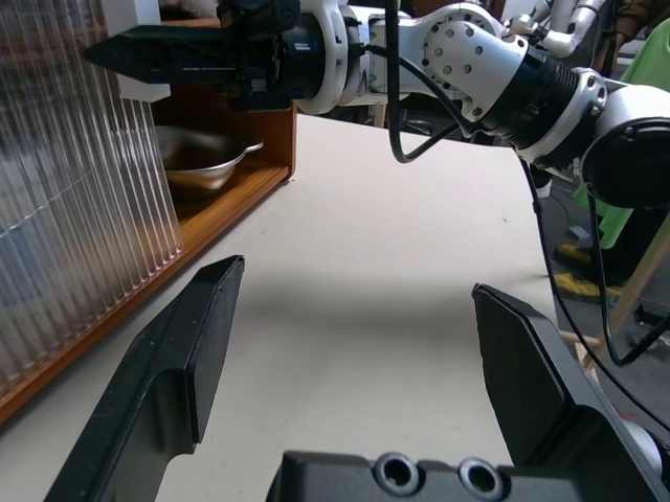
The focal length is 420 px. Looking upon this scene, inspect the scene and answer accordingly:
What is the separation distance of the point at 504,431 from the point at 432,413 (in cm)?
15.4

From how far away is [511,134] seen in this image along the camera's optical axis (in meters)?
0.27

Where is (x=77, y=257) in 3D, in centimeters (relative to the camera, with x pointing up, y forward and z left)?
(-0.3, 21.3, 13.3)

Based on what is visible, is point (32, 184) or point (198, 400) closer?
point (198, 400)

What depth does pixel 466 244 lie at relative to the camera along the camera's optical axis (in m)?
0.39

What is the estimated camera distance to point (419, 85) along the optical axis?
25.9cm

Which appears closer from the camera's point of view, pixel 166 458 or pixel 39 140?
pixel 166 458

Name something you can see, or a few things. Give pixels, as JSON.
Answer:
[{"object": "shiny metal dish", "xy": [198, 162]}]

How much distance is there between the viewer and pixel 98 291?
0.23 metres

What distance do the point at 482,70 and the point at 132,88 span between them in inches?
7.75

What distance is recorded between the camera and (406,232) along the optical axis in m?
0.40

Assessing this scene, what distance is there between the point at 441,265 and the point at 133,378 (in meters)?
0.32

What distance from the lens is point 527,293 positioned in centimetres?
33.1

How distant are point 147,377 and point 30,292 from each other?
0.558ft

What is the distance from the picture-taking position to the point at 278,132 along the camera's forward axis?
1.454ft

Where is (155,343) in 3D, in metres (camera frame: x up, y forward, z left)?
(-0.016, 0.071, 0.031)

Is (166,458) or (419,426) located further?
(419,426)

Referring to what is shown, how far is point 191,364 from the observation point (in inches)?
2.67
